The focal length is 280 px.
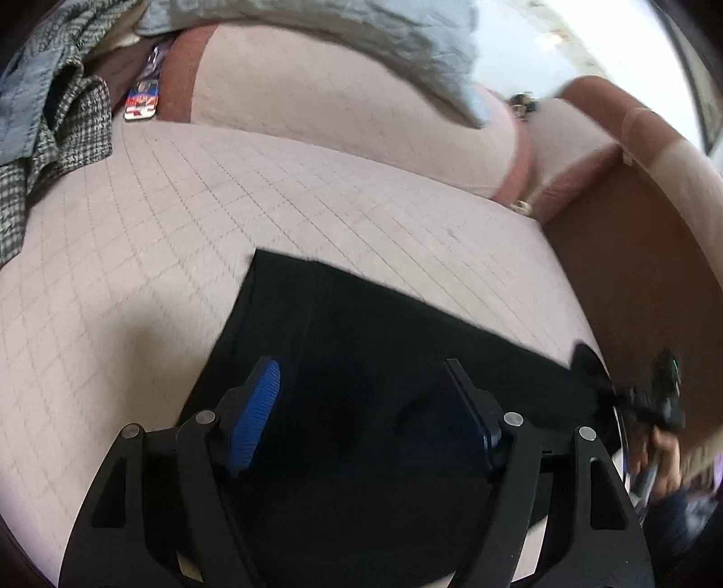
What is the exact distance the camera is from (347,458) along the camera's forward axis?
166 mm

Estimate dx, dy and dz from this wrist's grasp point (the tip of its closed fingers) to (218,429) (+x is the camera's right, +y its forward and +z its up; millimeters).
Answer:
(-41, -63, -5)

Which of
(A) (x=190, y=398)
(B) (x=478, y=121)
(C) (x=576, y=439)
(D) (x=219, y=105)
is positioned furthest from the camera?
(B) (x=478, y=121)

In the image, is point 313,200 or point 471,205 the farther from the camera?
point 471,205

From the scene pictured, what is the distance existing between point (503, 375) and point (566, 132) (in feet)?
2.39

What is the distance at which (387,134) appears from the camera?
469 millimetres

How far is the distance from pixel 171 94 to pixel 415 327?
0.59m

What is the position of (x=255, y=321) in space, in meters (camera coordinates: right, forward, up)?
(-0.085, 0.219, -0.022)

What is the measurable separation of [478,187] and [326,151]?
1.203 ft

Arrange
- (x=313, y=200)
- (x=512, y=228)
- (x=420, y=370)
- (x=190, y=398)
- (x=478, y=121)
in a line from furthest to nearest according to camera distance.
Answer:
(x=512, y=228)
(x=478, y=121)
(x=313, y=200)
(x=420, y=370)
(x=190, y=398)

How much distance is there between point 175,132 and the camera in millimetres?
322

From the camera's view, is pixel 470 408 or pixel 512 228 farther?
pixel 512 228

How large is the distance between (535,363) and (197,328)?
0.39 metres

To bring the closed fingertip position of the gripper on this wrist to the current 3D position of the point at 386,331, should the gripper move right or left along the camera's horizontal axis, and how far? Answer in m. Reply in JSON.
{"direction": "right", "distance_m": 0.027}

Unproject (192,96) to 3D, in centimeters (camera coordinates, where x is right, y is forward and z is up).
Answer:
(-31.1, 35.0, 37.3)

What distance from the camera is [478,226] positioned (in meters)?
0.46

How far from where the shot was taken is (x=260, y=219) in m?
0.29

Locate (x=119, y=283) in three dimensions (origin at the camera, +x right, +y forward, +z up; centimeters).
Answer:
(-21.9, 18.6, 1.1)

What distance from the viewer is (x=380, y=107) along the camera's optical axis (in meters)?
0.43

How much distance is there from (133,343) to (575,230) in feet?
2.98

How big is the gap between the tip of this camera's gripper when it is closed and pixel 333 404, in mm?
82

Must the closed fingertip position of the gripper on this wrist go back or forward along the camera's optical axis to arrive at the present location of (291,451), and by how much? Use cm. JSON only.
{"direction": "forward", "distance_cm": 3.0}

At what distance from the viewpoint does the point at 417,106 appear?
0.43 m

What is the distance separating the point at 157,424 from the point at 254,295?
0.14 m

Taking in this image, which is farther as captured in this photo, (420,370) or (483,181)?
(483,181)

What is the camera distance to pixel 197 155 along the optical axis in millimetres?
308

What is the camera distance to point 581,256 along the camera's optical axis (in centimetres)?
55.0
